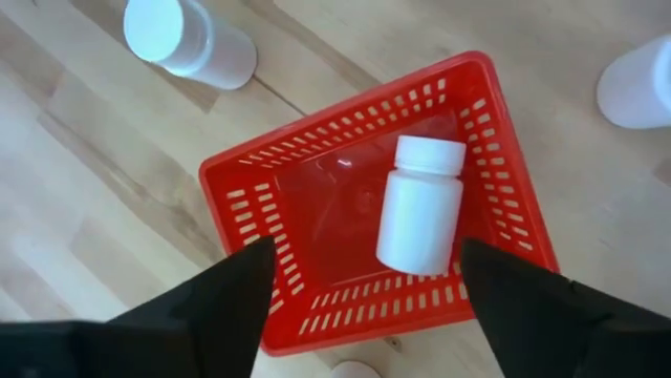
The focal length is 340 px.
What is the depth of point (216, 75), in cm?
19.9
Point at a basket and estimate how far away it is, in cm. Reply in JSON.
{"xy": [295, 184], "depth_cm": 22.7}
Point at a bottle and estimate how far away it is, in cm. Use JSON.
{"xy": [425, 187], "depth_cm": 16.7}
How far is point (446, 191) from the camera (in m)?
0.167
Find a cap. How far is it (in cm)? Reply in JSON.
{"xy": [430, 155], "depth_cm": 16.6}
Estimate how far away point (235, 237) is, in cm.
18.7
